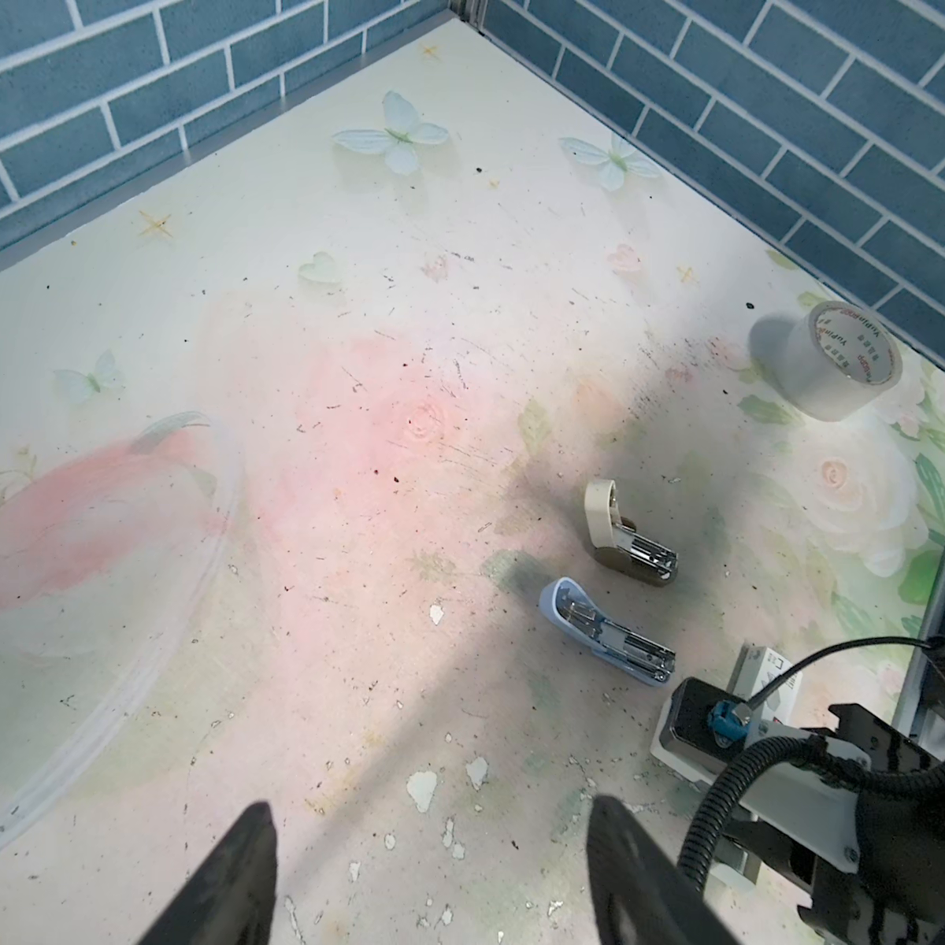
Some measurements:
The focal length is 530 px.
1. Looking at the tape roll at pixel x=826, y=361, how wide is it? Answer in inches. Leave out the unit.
4.1
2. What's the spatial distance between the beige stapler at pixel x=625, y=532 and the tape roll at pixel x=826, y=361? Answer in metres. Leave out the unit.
0.251
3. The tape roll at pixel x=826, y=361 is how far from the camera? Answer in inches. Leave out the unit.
17.7
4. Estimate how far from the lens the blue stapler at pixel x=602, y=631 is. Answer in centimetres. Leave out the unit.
36.6
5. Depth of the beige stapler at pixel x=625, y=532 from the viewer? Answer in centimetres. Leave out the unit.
37.8
